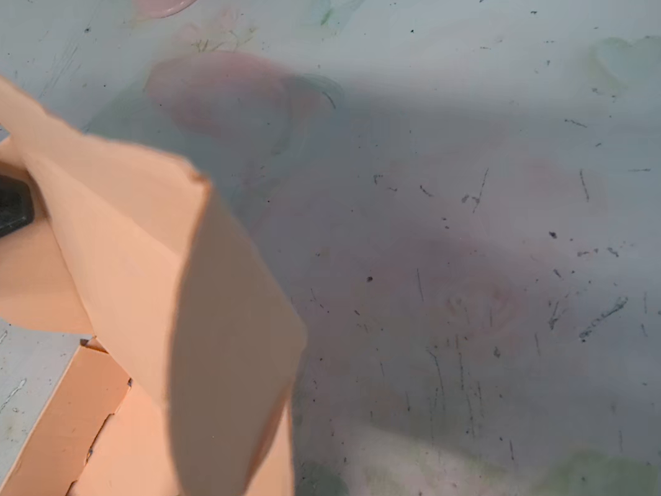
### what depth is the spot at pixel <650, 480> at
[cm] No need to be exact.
18 cm.

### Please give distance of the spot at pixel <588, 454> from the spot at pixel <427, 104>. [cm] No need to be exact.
21 cm.

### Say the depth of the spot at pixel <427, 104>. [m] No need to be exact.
0.29 m.

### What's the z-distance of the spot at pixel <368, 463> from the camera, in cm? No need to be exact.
20 cm.

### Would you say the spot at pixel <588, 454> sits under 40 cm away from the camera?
Yep.

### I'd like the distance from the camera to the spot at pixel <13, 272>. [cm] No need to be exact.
16 cm.

